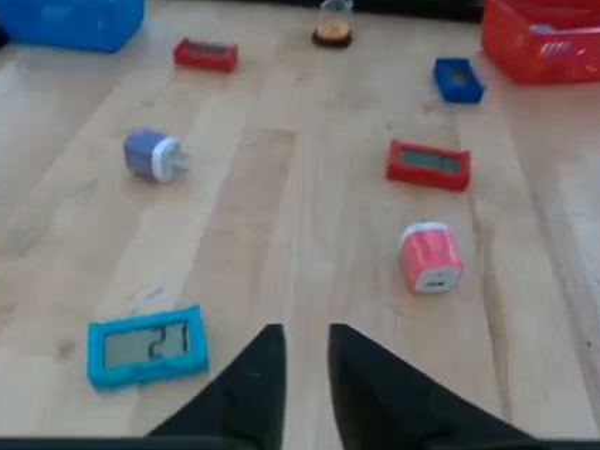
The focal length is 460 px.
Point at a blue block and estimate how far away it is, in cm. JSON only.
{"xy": [460, 85], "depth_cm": 43.2}
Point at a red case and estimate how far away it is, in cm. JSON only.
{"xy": [416, 175], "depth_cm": 35.4}
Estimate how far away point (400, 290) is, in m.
0.291
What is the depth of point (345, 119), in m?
0.419
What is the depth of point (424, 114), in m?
0.427
